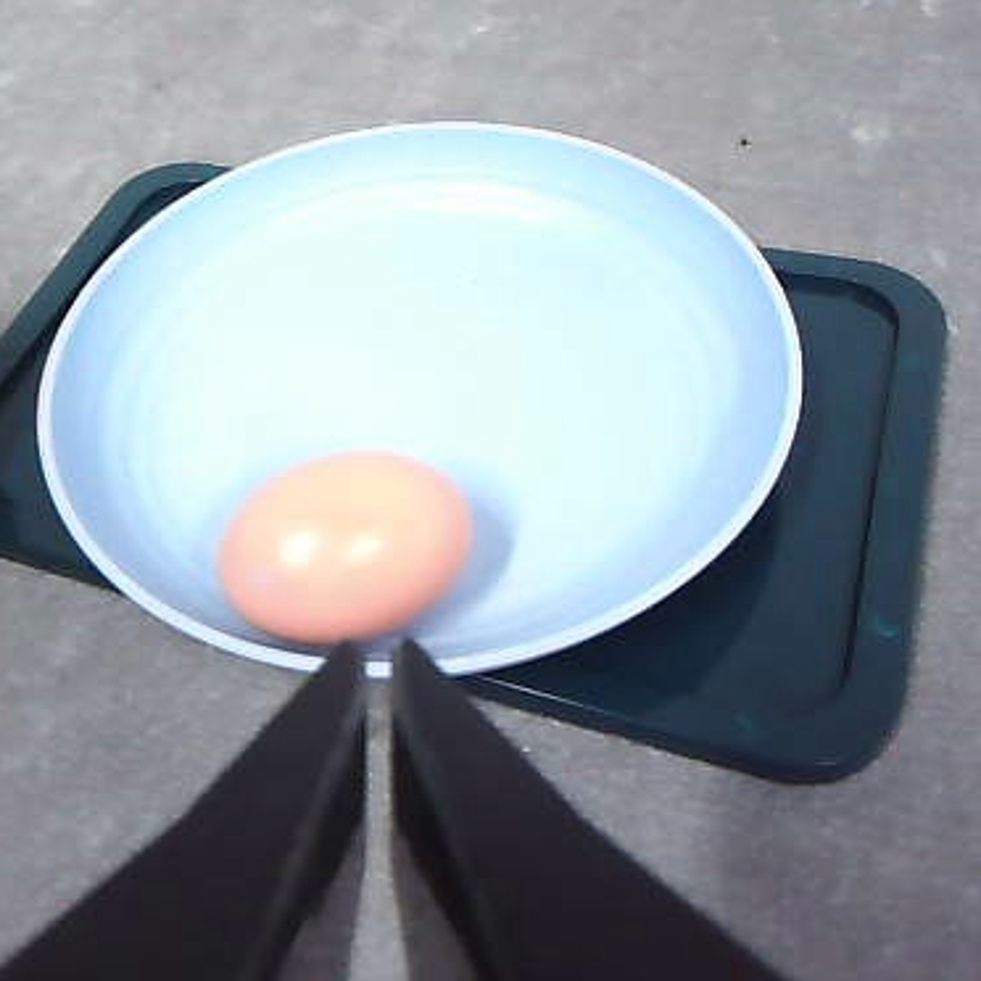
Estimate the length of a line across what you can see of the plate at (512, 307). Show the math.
True span: about 19.4 cm
Edges: (40, 398), (800, 398)
Span in pixels = 800 - 40 = 760 px
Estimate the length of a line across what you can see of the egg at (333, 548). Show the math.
True span: about 5.7 cm
Edges: (221, 558), (470, 536)
Span in pixels = sqrt((470 - 221)^2 + (558 - 536)^2) = 250 px
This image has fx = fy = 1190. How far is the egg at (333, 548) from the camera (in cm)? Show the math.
Distance = focal length * true span / span in pixels = 1190 * 5.7 / 250 = 27.1 cm
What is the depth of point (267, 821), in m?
0.085
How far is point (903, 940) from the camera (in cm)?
23.6
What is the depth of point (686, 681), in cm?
27.2
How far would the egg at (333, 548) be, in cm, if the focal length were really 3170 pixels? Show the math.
Distance = focal length * true span / span in pixels = 3170 * 5.7 / 250 = 72.3 cm
